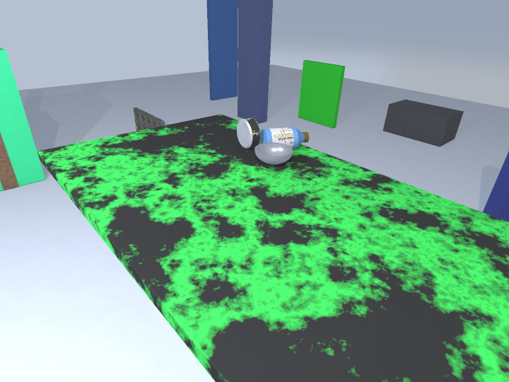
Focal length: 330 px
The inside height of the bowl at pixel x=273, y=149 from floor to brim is 0.033 metres.
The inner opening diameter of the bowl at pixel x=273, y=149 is 0.091 metres.
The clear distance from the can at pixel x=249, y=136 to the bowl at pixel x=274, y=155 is 0.031 metres.
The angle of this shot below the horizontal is 29 deg.
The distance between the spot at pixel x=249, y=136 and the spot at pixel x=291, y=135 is 0.119 metres.
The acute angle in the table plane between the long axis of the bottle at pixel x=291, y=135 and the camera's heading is 73 deg.
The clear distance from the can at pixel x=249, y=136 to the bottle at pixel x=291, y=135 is 0.008 metres.
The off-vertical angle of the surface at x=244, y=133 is 0 deg.
